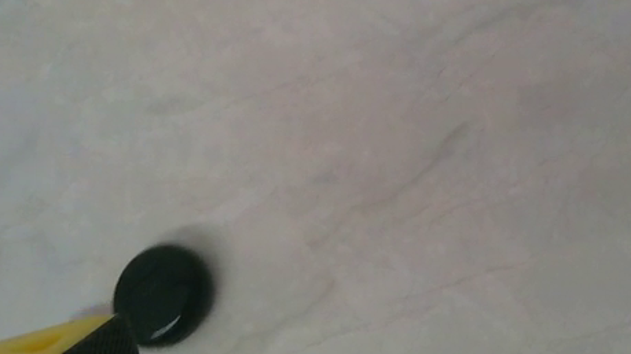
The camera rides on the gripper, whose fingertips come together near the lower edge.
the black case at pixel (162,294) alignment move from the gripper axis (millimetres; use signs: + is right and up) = -109, -104
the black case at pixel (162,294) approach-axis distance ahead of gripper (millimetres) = 124
